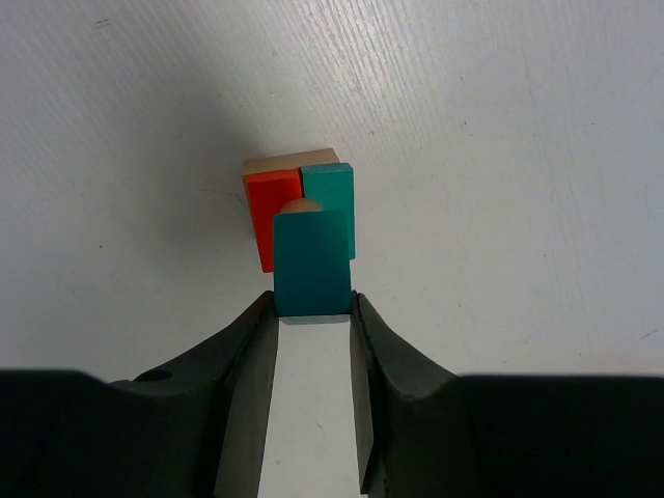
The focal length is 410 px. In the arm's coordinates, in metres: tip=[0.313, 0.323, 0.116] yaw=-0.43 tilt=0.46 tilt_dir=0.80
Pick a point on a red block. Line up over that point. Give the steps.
Red block: pixel (271, 189)
Spot straight below the gripper: (315, 300)
Offset right in the picture ≈ -0.013 m
Offset up in the picture ≈ 0.024 m
Picture right, in the arm's axes = (cos(yaw), sin(yaw)) = (cos(-0.43), sin(-0.43)) = (0.909, -0.417)
Picture up, in the arm's axes = (-sin(yaw), cos(yaw)) = (0.417, 0.909)
Move = offset right * picture right + offset up * picture up = -0.013 * (0.909, -0.417) + 0.024 * (0.417, 0.909) = (-0.002, 0.027) m
Goal = tip + move = (0.313, 0.323) + (-0.002, 0.027) = (0.311, 0.350) m
Length of the move = sqrt((-0.002)^2 + 0.027^2) = 0.027 m
Lined up before moving (within 0.02 m)? 0.027 >= 0.02, so no
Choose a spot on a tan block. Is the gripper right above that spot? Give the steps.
Tan block: pixel (324, 156)
Spot straight below the gripper: (315, 300)
Offset right in the picture ≈ 0.015 m
Offset up in the picture ≈ 0.033 m
Picture right, in the arm's axes = (cos(yaw), sin(yaw)) = (cos(-0.43), sin(-0.43)) = (0.909, -0.417)
Picture up, in the arm's axes = (-sin(yaw), cos(yaw)) = (0.417, 0.909)
Move = offset right * picture right + offset up * picture up = 0.015 * (0.909, -0.417) + 0.033 * (0.417, 0.909) = (0.027, 0.024) m
Goal = tip + move = (0.313, 0.323) + (0.027, 0.024) = (0.340, 0.347) m
Length of the move = sqrt(0.027^2 + 0.024^2) = 0.036 m
Lined up (within 0.02 m)? 0.036 >= 0.02, so no
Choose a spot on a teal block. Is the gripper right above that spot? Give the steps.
Teal block: pixel (312, 264)
Spot straight below the gripper: (315, 300)
Offset right in the picture ≈ -0.002 m
Offset up in the picture ≈ 0.019 m
Picture right, in the arm's axes = (cos(yaw), sin(yaw)) = (cos(-0.43), sin(-0.43)) = (0.909, -0.417)
Picture up, in the arm's axes = (-sin(yaw), cos(yaw)) = (0.417, 0.909)
Move = offset right * picture right + offset up * picture up = -0.002 * (0.909, -0.417) + 0.019 * (0.417, 0.909) = (0.006, 0.018) m
Goal = tip + move = (0.313, 0.323) + (0.006, 0.018) = (0.319, 0.341) m
Length of the move = sqrt(0.006^2 + 0.018^2) = 0.019 m
Lined up (within 0.02 m)? 0.019 < 0.02, so yes
